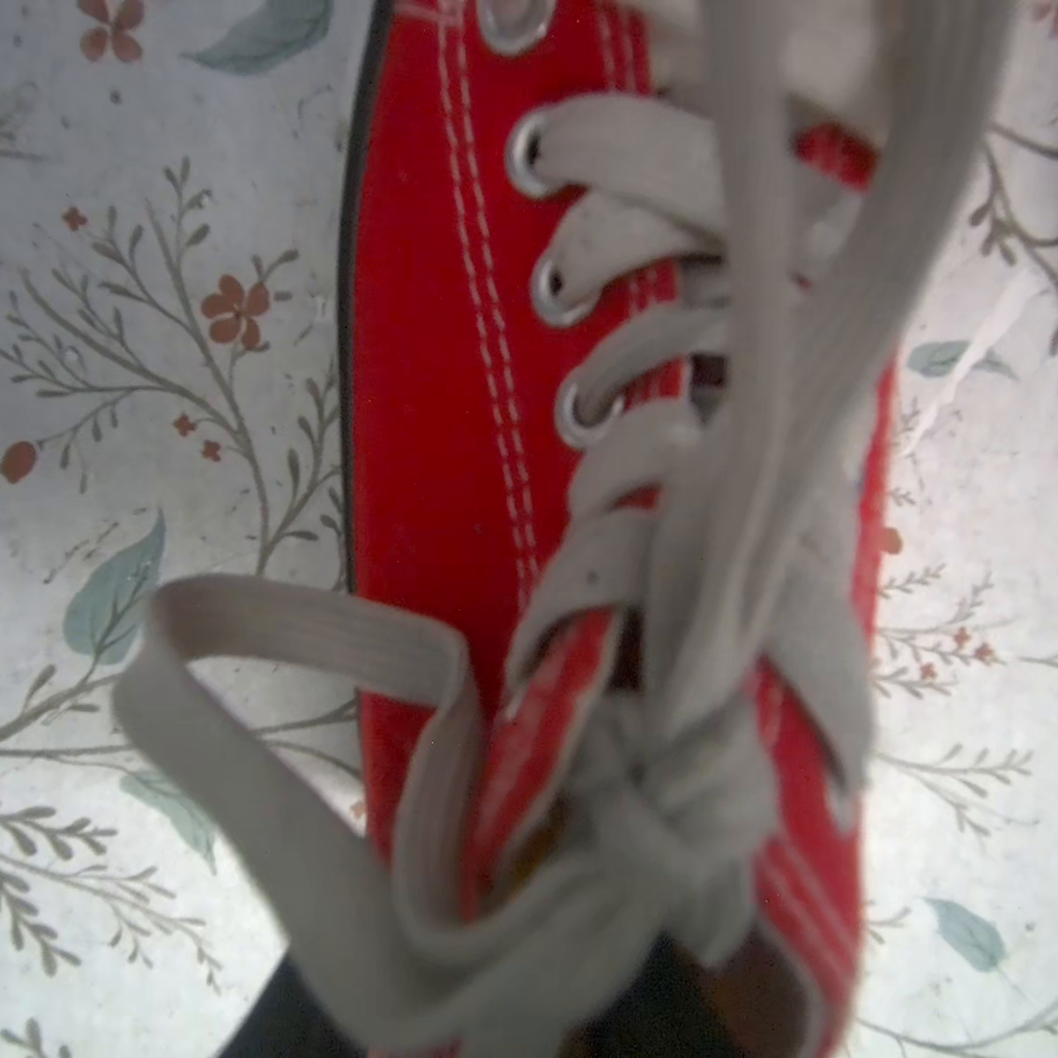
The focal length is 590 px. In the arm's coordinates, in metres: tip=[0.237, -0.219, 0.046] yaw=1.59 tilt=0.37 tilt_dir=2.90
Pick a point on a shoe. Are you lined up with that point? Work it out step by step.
Shoe: pixel (618, 420)
Where the gripper would land: (459, 763)
Gap right in the picture ≈ 0.016 m
Gap up in the picture ≈ 0.065 m
Picture right, in the arm's axes = (cos(yaw), sin(yaw)) = (cos(1.59), sin(1.59)) = (-0.019, 1.000)
Picture up, in the arm's axes = (-sin(yaw), cos(yaw)) = (-1.000, -0.019)
Move = gap right · picture right + gap up · picture up = 0.016 · (-0.019, 1.000) + 0.065 · (-1.000, -0.019) = (-0.065, 0.015) m
Goal = tip + move = (0.237, -0.219) + (-0.065, 0.015) = (0.172, -0.204) m
Length of the move = √((-0.065)² + 0.015²) = 0.067 m
Lined up (within 0.02 m)? 0.067 ≥ 0.02, so no
